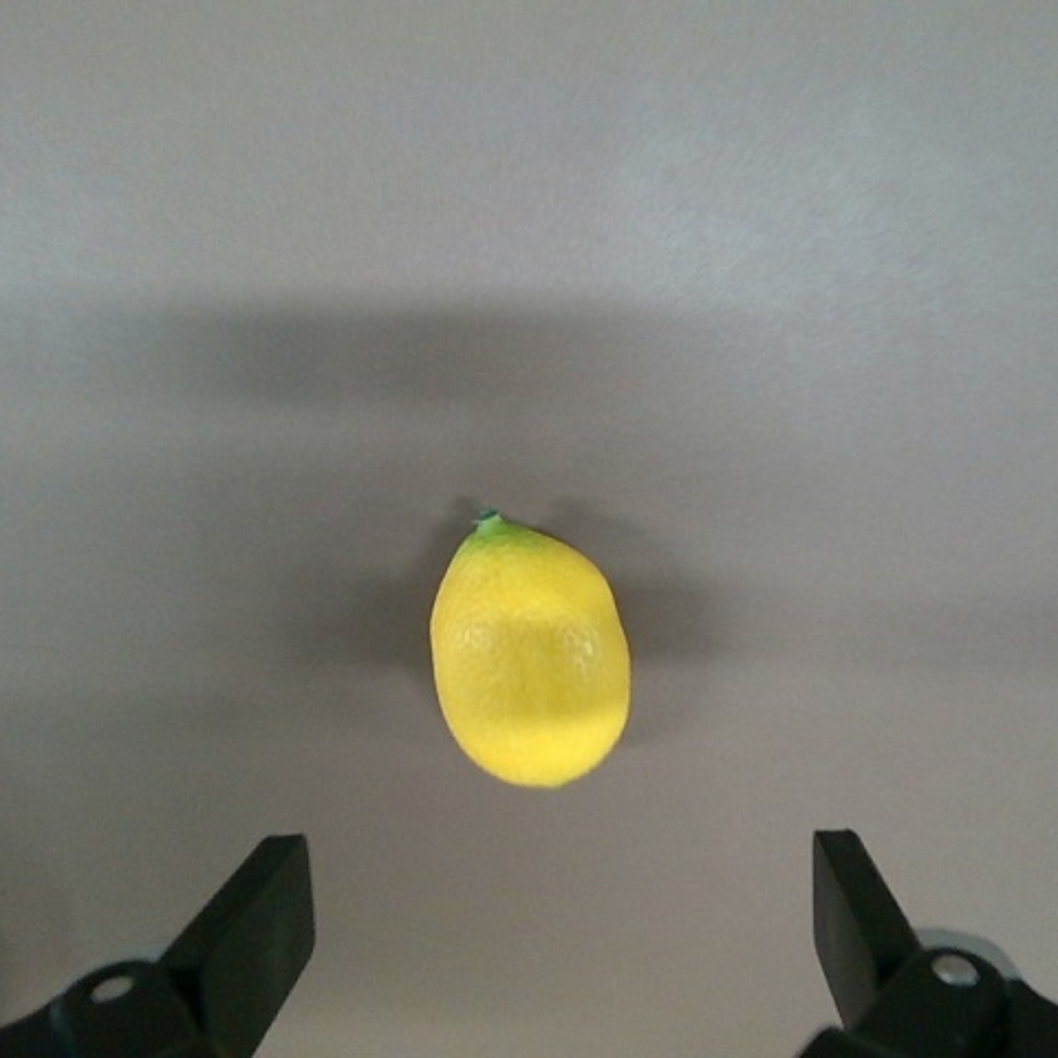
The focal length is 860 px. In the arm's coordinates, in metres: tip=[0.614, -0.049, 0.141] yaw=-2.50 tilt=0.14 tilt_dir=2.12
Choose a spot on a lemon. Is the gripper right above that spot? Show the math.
Lemon: at (530, 644)
Going straight down, the gripper lands at: (583, 670)
Gap right in the image ≈ -0.014 m
Gap up in the image ≈ 0.009 m
Image right, in the arm's axes = (cos(yaw), sin(yaw)) = (cos(-2.50), sin(-2.50)) = (-0.801, -0.598)
Image up, in the arm's axes = (-sin(yaw), cos(yaw)) = (0.598, -0.801)
Move = gap right * image right + gap up * image up = -0.014 * (-0.801, -0.598) + 0.009 * (0.598, -0.801) = (0.017, 0.001) m
Goal = tip + move = (0.614, -0.049) + (0.017, 0.001) = (0.631, -0.048) m
Distance to move = sqrt(0.017^2 + 0.001^2) = 0.017 m
Lined up (within 0.02 m)? 0.017 < 0.02, so yes
